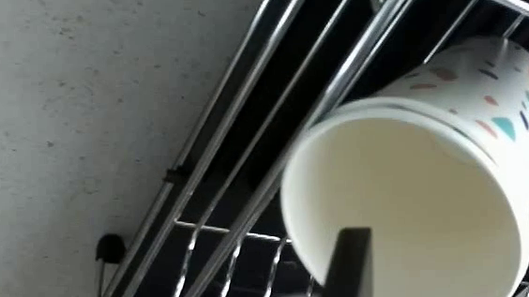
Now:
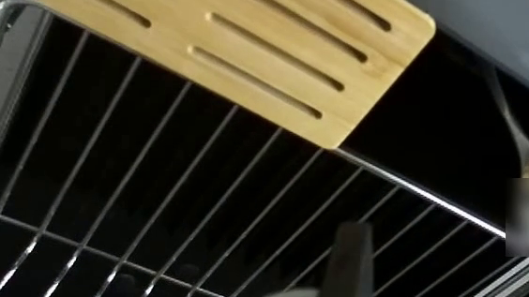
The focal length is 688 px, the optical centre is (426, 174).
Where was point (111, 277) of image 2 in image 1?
hidden
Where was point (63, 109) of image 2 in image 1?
[294, 97]
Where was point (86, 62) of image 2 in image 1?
[332, 40]
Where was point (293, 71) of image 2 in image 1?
out of view
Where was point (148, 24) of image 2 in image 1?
out of view
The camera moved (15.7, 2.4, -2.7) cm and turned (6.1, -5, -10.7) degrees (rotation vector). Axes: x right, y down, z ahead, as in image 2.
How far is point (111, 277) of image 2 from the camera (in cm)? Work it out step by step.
In image 1: hidden, so can't triangulate
Depth by eye: about 44.5 cm
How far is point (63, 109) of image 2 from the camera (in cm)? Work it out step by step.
In image 1: (294, 97)
Lens distortion: small
With the camera's turn undone = (294, 97) rotated by (-6.1, 5, 10.7) degrees = (365, 154)
Shift in x = 365 - 63 = 302 px
Pixels from centre = 365 - 426 = -61 px
Depth = (focal length * move right - pixels from centre * move ahead) / shift = (688 * 15.7 - (-61) * (-2.7)) / 302 = (10801.6 - 164.7) / 302 = 10636.9 / 302 = 35.2 cm
